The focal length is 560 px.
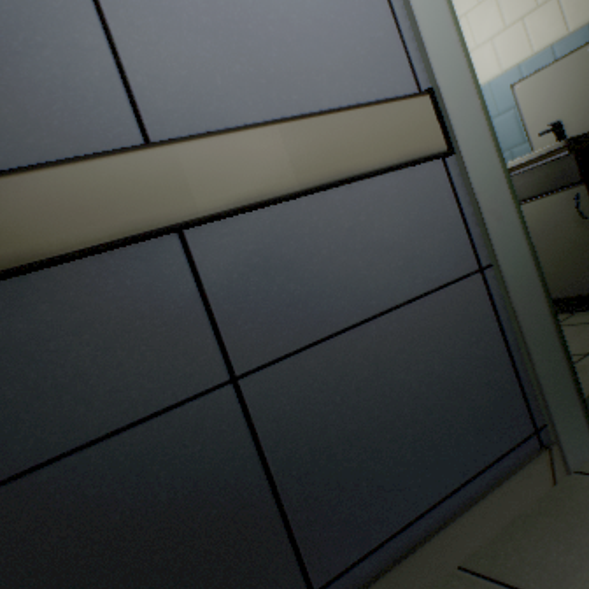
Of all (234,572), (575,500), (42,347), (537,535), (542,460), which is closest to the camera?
(42,347)

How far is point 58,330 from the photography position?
3.32ft

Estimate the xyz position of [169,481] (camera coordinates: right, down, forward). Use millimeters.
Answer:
(-242, 359, 1074)

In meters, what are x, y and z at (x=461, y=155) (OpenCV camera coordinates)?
(0.46, -0.39, 1.57)

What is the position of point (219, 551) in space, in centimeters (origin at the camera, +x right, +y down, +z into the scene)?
(-15, 51, 110)

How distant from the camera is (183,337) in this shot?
113 centimetres

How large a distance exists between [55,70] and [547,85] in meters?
3.45

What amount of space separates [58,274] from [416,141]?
94 centimetres

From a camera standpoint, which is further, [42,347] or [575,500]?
[575,500]

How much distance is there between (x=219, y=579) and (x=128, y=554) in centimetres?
19

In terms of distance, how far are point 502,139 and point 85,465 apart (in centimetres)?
385

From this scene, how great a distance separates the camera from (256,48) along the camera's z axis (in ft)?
4.31

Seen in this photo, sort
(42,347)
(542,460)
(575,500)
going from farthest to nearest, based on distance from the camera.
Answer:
1. (542,460)
2. (575,500)
3. (42,347)

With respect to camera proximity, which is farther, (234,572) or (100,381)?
(234,572)

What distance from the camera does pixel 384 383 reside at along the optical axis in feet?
4.48

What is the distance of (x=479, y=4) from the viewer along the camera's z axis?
3.88 metres

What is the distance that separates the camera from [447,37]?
63.4 inches

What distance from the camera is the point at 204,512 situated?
1.10 m

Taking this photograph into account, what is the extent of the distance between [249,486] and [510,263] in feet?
3.19

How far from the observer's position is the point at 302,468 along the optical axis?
1222 millimetres

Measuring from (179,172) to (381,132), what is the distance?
0.55 meters

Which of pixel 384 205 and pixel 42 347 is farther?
pixel 384 205

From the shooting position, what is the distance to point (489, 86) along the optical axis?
400cm
